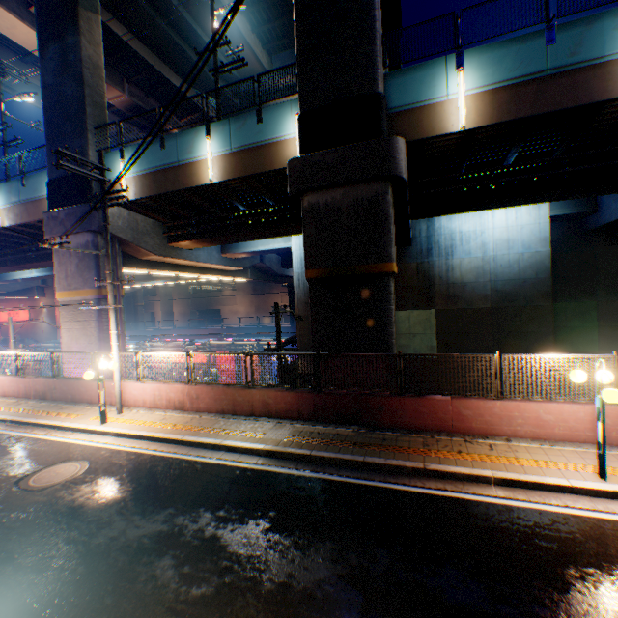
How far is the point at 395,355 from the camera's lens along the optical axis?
9.05 metres

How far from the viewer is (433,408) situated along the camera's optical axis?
8789 millimetres

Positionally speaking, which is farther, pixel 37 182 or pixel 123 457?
pixel 37 182

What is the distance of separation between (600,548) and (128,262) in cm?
2076

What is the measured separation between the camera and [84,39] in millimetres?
15148

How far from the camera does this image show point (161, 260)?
19469mm

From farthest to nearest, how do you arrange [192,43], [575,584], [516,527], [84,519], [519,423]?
[192,43], [519,423], [84,519], [516,527], [575,584]

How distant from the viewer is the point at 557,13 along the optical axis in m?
9.22

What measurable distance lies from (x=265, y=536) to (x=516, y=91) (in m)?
13.9

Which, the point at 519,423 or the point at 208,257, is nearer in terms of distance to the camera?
the point at 519,423

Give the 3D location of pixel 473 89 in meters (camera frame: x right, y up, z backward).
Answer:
(5.40, 7.21, -10.14)

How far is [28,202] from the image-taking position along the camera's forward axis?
17.6m

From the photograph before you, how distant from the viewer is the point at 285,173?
12.9 metres

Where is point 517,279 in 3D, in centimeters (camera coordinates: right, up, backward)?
(1182, 167, -1755)

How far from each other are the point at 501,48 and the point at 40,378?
2249cm

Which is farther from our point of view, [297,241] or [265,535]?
[297,241]

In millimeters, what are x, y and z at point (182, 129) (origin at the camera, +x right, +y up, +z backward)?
(-14019, 19927, -34375)

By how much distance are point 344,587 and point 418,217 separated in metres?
15.0

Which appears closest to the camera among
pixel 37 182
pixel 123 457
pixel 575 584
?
pixel 575 584

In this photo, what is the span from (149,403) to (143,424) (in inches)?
68.7

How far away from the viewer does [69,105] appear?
1527 centimetres

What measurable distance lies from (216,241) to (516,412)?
55.4ft

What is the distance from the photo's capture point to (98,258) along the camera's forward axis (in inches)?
598
